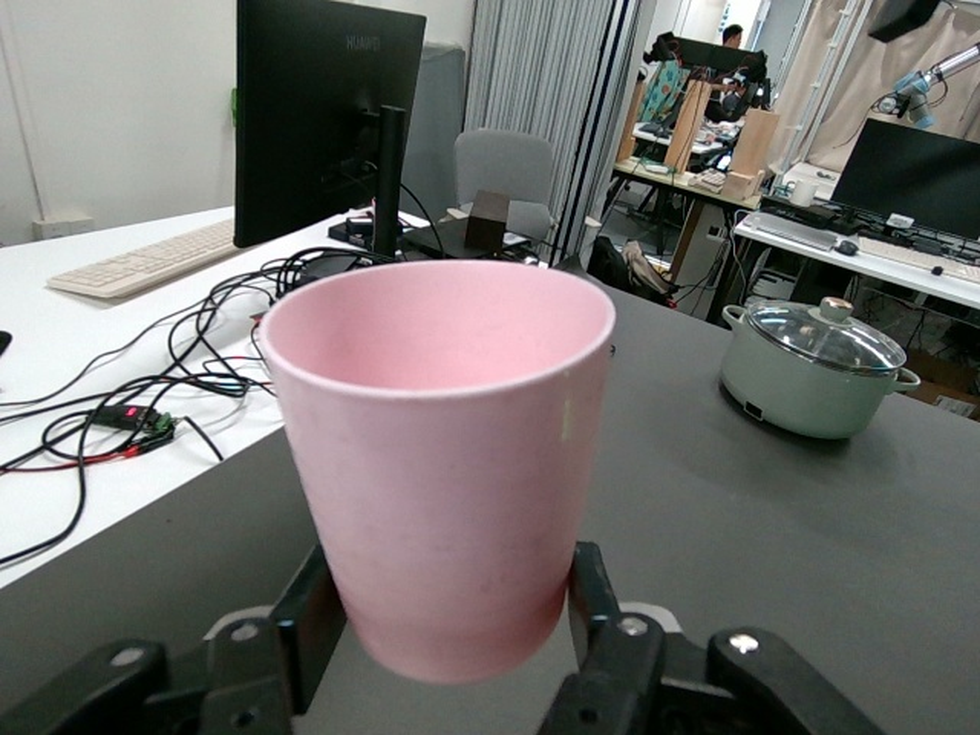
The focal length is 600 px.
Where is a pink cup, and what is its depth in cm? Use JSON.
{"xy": [444, 565], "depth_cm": 11.1}
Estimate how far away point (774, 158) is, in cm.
255.2
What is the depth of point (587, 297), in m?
0.13
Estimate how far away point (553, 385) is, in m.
0.10
